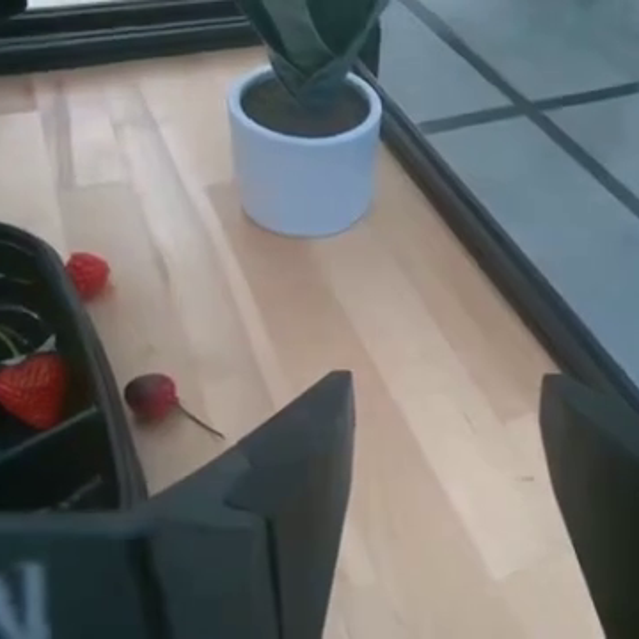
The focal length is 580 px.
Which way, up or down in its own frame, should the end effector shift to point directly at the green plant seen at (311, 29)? up
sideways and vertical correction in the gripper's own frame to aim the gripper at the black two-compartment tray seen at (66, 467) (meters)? left 0.153 / down 0.095
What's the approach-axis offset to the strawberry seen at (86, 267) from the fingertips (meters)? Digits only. 0.226
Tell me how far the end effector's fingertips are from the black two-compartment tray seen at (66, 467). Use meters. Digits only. 0.214
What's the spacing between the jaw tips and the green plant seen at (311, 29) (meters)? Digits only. 0.249
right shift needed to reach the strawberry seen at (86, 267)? no
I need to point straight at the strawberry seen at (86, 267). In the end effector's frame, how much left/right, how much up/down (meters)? left 0.188 / down 0.034
